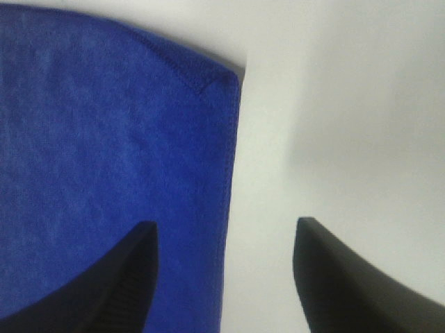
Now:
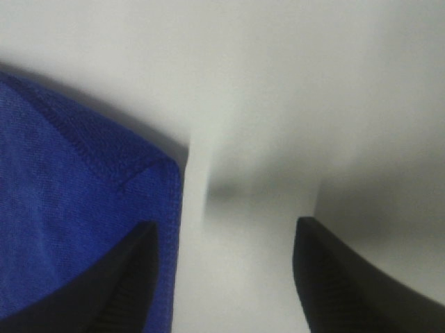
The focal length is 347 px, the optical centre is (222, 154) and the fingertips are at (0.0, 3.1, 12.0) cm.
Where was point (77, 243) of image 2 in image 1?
[155, 150]
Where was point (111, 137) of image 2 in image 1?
[193, 56]
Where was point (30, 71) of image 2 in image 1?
[119, 15]
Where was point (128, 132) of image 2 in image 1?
[199, 54]
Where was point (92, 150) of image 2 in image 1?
[181, 64]
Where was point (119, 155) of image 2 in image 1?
[200, 67]
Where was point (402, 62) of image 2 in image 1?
out of view
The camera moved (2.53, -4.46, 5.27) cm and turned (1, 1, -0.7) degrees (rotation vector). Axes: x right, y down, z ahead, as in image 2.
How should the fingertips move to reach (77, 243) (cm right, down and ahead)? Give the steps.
Match in image 1: (155, 150)
Lens distortion: small
With the camera's turn undone = (155, 150) rotated by (-1, -1, 0.7) degrees = (149, 155)
Disparity in y = 155 - 243 = -88 px
Pixels from centre = 155 - 154 = 1 px
Depth = (focal length × move down - pixels from centre × move ahead) / disparity = (347 × (-4.46) - 1 × 5.27) / (-88) = (-1547.62 - 5.27) / (-88) = -1552.89 / (-88) = 17.6 cm
Right of the camera = (x - centre x) × depth / focal length = (77 - 222) × 17.6 / 347 = -7.4 cm
Down from the camera = (y - centre y) × depth / focal length = (243 - 154) × 17.6 / 347 = 4.5 cm
From the fingertips = (right, down, depth) - fingertips = (-7.4, 4.5, 17.6) - (0.0, 3.1, 12.0) = (-7.4, 1.4, 5.6) cm
Would the fingertips close on that exact spot? no
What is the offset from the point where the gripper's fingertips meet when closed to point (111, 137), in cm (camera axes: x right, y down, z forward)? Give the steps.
Match in image 1: (193, 56)
Lens distortion: small
With the camera's turn undone = (193, 56) rotated by (-1, -1, 0.7) degrees = (188, 62)
Disparity in x = 188 - 111 = 77 px
Pixels from centre = 188 - 222 = -34 px
Depth = (focal length × move right - pixels from centre × move ahead) / disparity = (347 × 2.53 - (-34) × 5.27) / 77 = (877.91 - (-179.18)) / 77 = 1057.09 / 77 = 13.7 cm
Right of the camera = (x - centre x) × depth / focal length = (111 - 222) × 13.7 / 347 = -4.4 cm
Down from the camera = (y - centre y) × depth / focal length = (137 - 154) × 13.7 / 347 = -0.7 cm
From the fingertips = (right, down, depth) - fingertips = (-4.4, -0.7, 13.7) - (0.0, 3.1, 12.0) = (-4.4, -3.8, 1.7) cm
Would the fingertips close on that exact spot? no
